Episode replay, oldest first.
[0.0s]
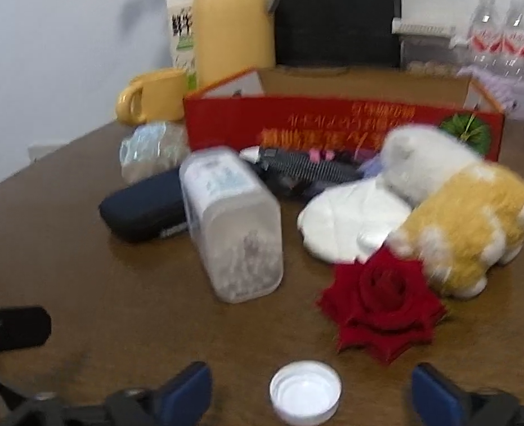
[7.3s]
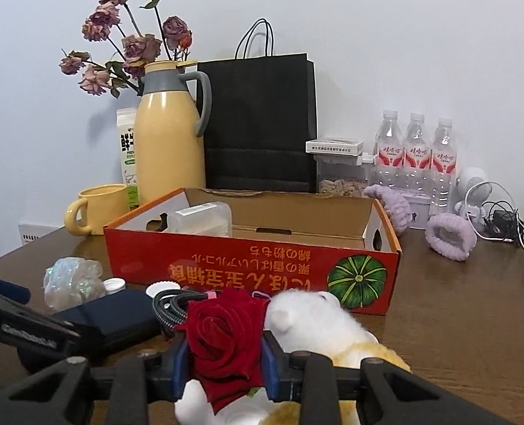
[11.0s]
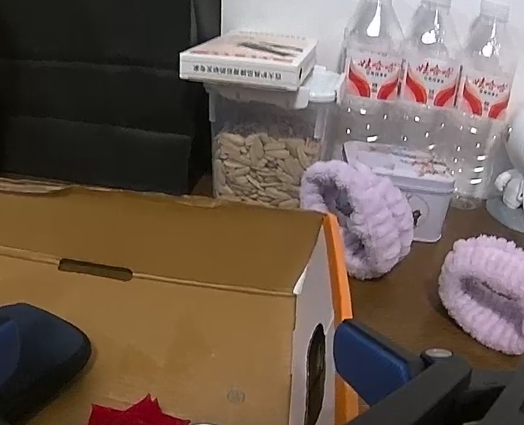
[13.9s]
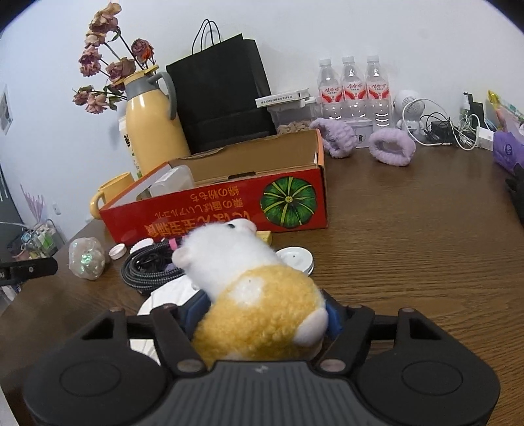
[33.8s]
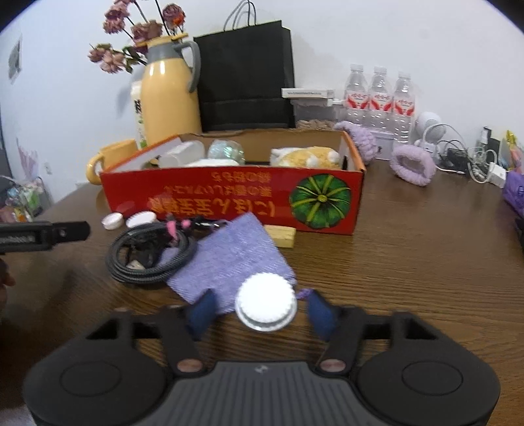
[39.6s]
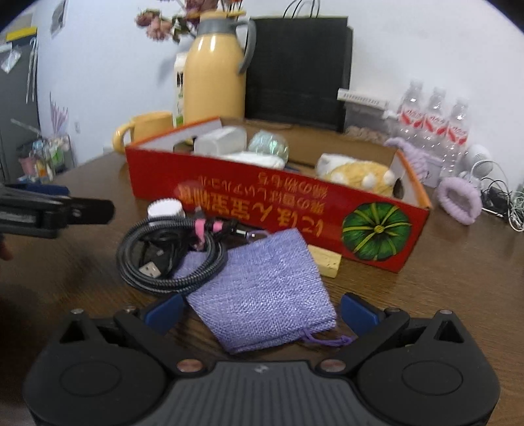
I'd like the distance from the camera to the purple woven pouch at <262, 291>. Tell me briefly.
It's about 160 millimetres away.
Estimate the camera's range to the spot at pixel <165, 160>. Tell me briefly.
I'd say 230 millimetres.
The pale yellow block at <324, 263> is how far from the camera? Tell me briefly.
The camera is 193 millimetres from the pale yellow block at <324, 263>.
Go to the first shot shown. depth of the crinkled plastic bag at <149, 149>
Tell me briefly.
Roughly 372 millimetres.
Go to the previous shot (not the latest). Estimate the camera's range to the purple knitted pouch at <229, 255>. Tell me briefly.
Maybe 204 millimetres.
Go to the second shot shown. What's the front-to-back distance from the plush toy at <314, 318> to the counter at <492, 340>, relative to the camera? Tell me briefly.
About 63 millimetres.
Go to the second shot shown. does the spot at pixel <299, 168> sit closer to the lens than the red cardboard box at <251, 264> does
nope
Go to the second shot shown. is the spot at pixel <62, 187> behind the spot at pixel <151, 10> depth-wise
yep
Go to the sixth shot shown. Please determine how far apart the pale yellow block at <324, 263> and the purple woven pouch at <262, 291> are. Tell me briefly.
My estimate is 62 millimetres.
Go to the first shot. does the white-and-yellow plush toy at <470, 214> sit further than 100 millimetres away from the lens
yep
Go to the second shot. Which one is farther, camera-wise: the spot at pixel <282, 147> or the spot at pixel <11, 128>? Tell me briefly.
The spot at pixel <11, 128> is the farther one.
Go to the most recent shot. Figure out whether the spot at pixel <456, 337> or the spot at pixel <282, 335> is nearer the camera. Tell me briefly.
The spot at pixel <456, 337>, it seems.
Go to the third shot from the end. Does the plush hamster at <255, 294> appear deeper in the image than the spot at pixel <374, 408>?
yep
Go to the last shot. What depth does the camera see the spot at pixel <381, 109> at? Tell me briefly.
382 millimetres.
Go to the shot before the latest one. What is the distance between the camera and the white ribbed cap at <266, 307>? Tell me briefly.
About 150 millimetres.
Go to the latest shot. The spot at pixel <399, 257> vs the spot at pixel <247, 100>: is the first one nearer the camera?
yep
